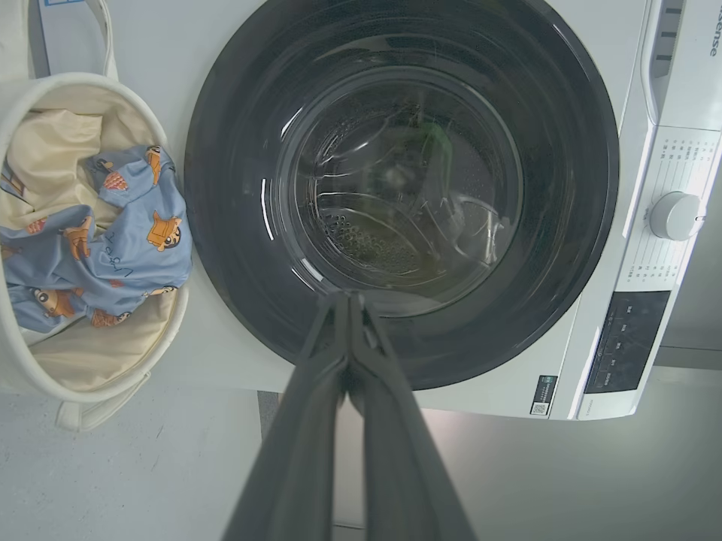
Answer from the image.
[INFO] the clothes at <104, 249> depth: 33.7 centimetres
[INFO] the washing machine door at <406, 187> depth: 47.3 centimetres
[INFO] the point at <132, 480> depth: 74.4 centimetres
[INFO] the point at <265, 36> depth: 37.6 centimetres
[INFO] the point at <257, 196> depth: 45.5 centimetres
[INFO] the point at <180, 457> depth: 92.4 centimetres
